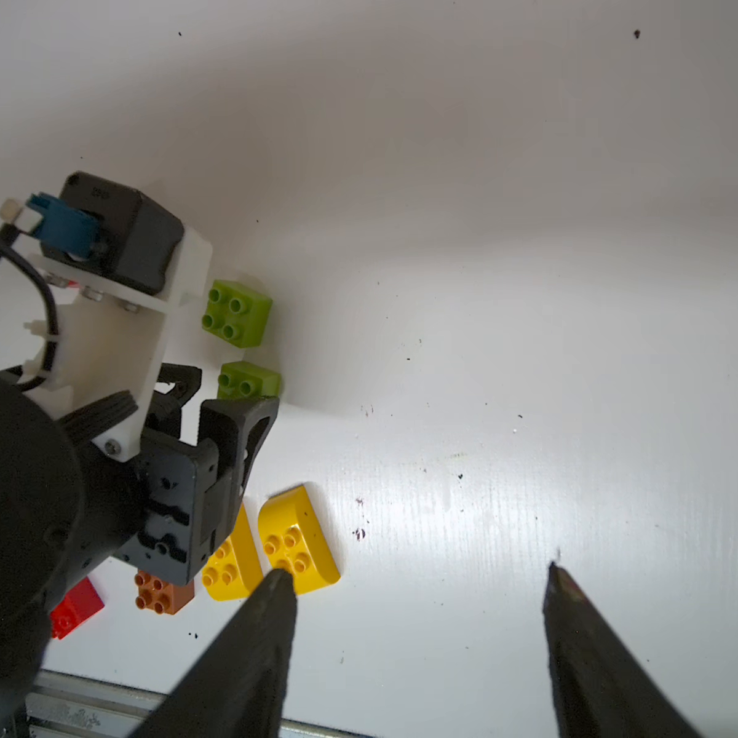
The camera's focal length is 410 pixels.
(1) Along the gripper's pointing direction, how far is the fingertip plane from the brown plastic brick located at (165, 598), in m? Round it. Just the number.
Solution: 0.13
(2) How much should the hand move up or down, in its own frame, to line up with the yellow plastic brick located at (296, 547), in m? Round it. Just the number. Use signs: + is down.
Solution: 0.13
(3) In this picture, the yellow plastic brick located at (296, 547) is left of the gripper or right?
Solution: left
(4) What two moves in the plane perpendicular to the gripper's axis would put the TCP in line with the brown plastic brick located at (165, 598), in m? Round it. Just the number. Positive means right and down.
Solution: -0.18, 0.19
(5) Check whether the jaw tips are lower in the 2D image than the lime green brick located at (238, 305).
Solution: Yes.
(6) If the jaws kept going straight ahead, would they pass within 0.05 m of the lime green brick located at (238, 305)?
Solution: No.
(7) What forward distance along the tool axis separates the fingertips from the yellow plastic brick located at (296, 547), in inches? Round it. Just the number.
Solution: 5
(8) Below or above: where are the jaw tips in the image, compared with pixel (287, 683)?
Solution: Above.
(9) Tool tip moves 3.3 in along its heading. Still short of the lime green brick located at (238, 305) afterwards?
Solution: Yes.
